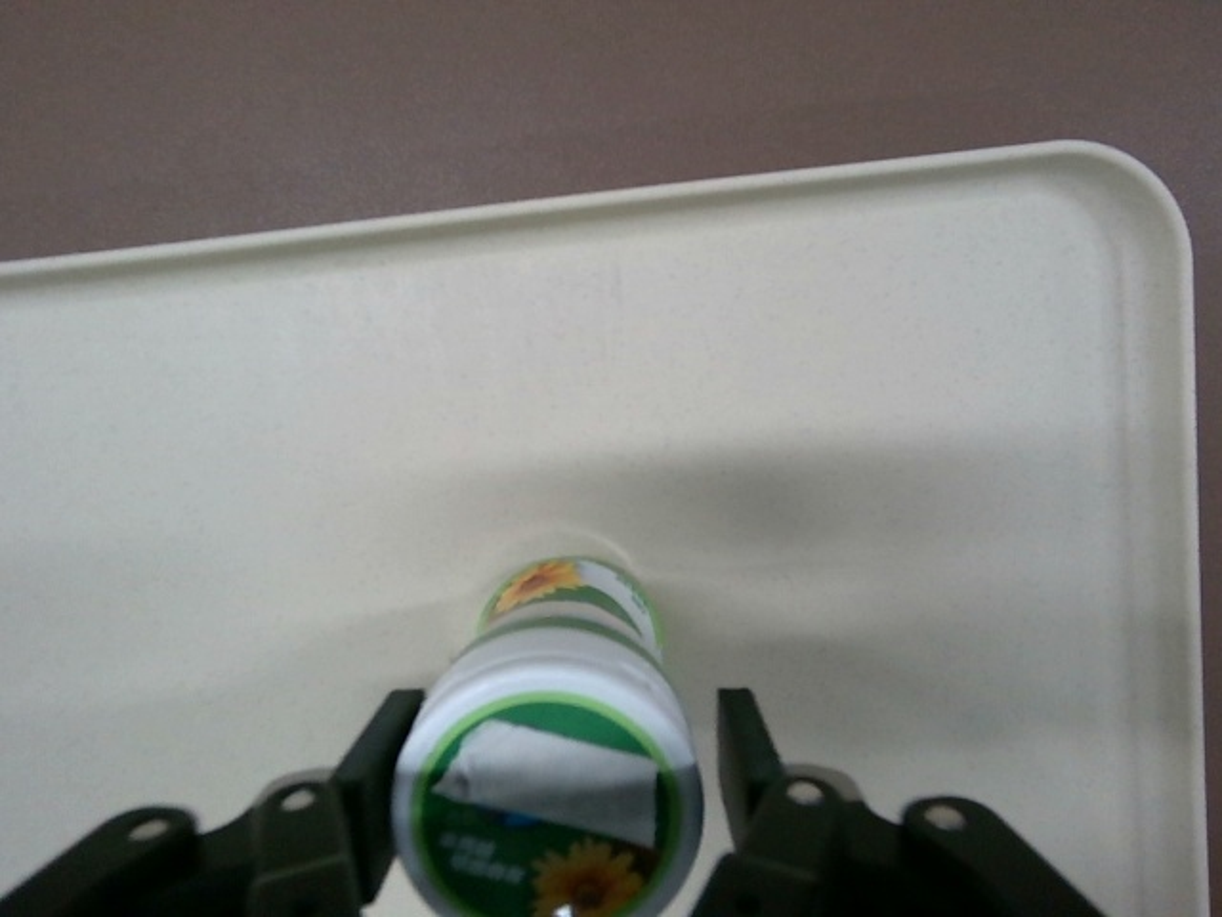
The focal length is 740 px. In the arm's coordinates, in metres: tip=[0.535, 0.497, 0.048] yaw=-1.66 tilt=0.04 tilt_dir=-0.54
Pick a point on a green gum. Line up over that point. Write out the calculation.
Green gum: at (548, 784)
Spot straight below the gripper: (573, 712)
Gap right in the image ≈ -0.003 m
Gap up in the image ≈ 0.001 m
Image right, in the arm's axes = (cos(yaw), sin(yaw)) = (cos(-1.66), sin(-1.66)) = (-0.089, -0.996)
Image up, in the arm's axes = (-sin(yaw), cos(yaw)) = (0.996, -0.089)
Move = gap right × image right + gap up × image up = -0.003 × (-0.089, -0.996) + 0.001 × (0.996, -0.089) = (0.001, 0.003) m
Goal = tip + move = (0.535, 0.497) + (0.001, 0.003) = (0.536, 0.500) m
Distance to move = √(0.001² + 0.003²) = 0.003 m
Lined up before the move (within 0.02 m)? 0.003 < 0.02, so yes
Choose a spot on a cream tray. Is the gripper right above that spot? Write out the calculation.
Cream tray: at (858, 383)
Spot straight below the gripper: (573, 712)
Gap right in the image ≈ 0.077 m
Gap up in the image ≈ 0.068 m
Image right, in the arm's axes = (cos(yaw), sin(yaw)) = (cos(-1.66), sin(-1.66)) = (-0.089, -0.996)
Image up, in the arm's axes = (-sin(yaw), cos(yaw)) = (0.996, -0.089)
Move = gap right × image right + gap up × image up = 0.077 × (-0.089, -0.996) + 0.068 × (0.996, -0.089) = (0.061, -0.083) m
Goal = tip + move = (0.535, 0.497) + (0.061, -0.083) = (0.596, 0.414) m
Distance to move = √(0.061² + (-0.083)²) = 0.103 m
Lined up (within 0.02 m)? 0.103 ≥ 0.02, so no
